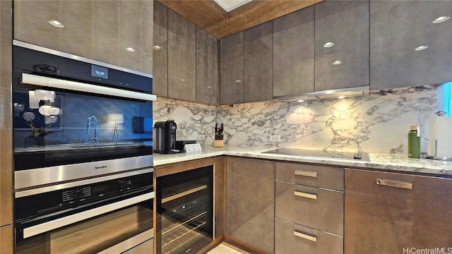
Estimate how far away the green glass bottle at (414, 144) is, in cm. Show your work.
Opposite edges: (414, 125), (414, 158)
True size ≈ 26.1 cm
Size in the image = 158 - 125 = 33 px
Focal length ≈ 200 px
Distance = focal length · true size / size in the image = 200 · 26.1 / 33 = 158.2 cm
